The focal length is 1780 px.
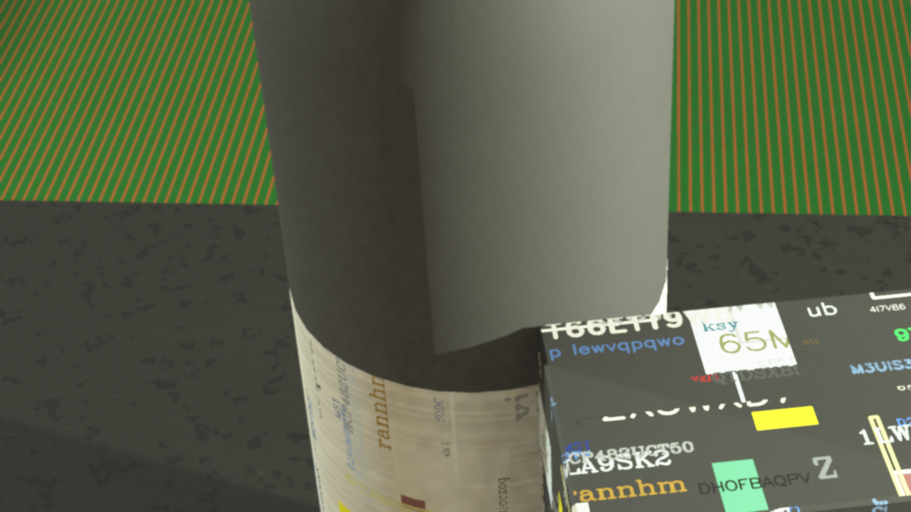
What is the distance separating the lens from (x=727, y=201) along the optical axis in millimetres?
1992

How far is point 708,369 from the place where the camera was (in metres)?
0.356

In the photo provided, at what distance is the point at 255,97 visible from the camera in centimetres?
220.8

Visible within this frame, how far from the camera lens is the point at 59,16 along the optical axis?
239.0cm

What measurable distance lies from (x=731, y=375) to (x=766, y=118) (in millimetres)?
1799

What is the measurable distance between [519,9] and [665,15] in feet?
0.122

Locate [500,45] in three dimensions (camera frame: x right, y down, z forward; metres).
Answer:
(0.008, -0.039, 0.332)

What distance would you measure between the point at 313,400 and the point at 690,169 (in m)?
1.660

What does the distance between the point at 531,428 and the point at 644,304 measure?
3.7 cm

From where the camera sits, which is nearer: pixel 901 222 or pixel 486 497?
pixel 486 497

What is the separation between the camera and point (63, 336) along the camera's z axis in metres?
0.642

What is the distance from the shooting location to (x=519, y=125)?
1.114 ft

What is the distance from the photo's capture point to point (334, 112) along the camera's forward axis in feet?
1.134

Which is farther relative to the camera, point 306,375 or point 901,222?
point 901,222

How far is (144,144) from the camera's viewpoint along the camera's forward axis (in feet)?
7.023

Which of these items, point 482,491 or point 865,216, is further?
point 865,216

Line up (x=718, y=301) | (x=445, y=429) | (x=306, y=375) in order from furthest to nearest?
1. (x=718, y=301)
2. (x=306, y=375)
3. (x=445, y=429)

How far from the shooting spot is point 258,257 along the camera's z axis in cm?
67.3

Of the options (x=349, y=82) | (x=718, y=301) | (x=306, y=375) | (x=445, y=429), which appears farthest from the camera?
(x=718, y=301)

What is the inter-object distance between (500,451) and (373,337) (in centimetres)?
4.0

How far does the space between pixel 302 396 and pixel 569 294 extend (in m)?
0.256

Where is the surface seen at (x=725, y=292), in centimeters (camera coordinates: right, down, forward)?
(9.8, 1.3, 64.3)

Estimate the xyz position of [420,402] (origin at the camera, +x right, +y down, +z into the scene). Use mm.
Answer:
(-8, 32, 385)
